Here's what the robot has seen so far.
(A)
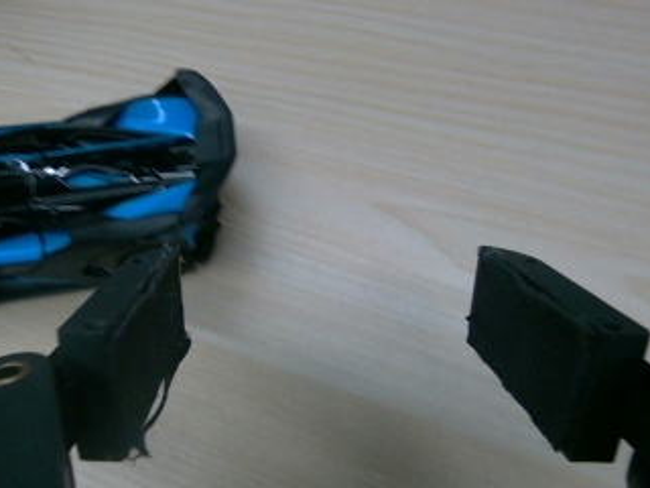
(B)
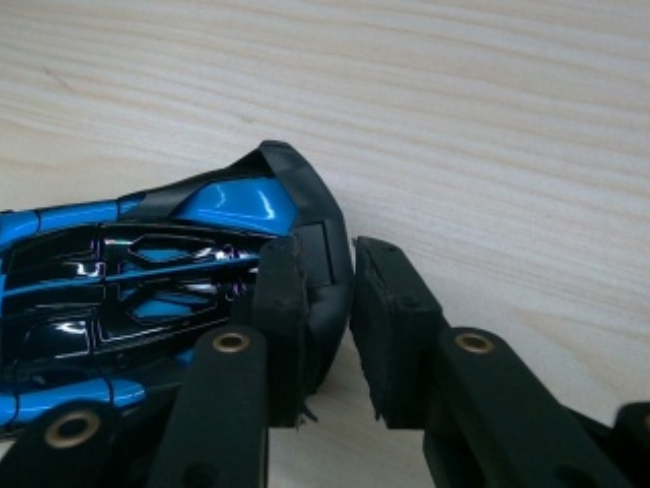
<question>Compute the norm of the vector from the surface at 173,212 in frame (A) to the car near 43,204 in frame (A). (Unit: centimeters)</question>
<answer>Around 4.3 cm</answer>
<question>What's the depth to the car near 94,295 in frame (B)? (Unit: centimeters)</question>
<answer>Around 9.3 cm</answer>
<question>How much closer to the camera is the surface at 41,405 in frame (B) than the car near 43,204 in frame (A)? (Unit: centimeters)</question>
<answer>4.7 cm</answer>
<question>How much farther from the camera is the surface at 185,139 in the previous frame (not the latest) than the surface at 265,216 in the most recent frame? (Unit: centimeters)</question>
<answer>4.4 cm</answer>
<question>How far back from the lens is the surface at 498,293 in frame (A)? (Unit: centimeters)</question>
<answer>Around 9.2 cm</answer>
